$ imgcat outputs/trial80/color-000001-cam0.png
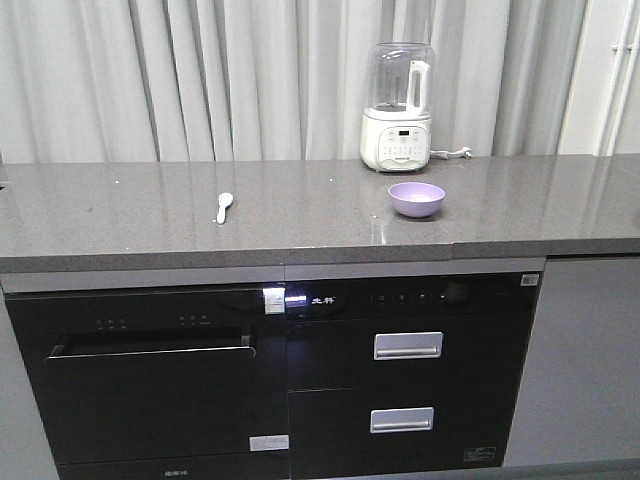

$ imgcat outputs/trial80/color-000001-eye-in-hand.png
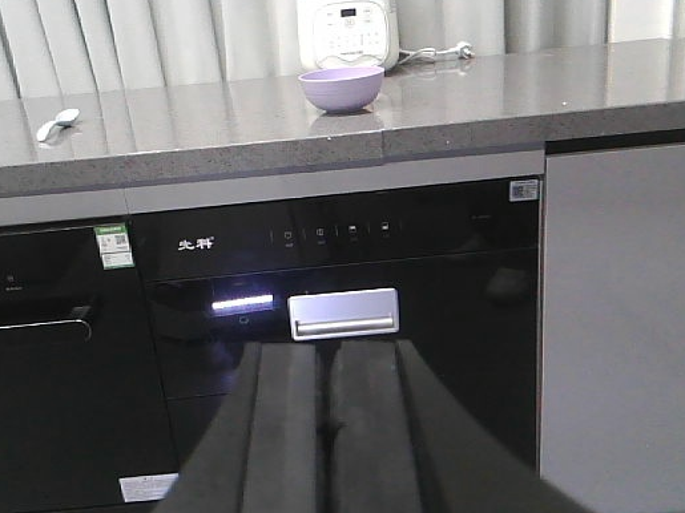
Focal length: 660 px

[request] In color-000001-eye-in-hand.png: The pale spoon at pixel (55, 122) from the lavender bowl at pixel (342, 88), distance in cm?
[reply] 48.2 cm
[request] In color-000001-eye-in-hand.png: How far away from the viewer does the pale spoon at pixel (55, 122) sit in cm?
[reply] 106.5 cm
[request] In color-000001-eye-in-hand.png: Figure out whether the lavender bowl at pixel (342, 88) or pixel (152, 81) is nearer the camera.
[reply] The lavender bowl at pixel (342, 88)
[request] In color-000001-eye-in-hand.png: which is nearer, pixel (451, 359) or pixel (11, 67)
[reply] Pixel (451, 359)
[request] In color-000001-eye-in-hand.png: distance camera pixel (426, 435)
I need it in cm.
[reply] 8.5 cm
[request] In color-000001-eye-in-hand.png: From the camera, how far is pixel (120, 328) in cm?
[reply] 100.5 cm
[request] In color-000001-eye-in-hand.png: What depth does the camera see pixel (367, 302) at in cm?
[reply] 101.3 cm
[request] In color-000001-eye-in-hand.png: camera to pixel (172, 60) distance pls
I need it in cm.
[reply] 148.9 cm
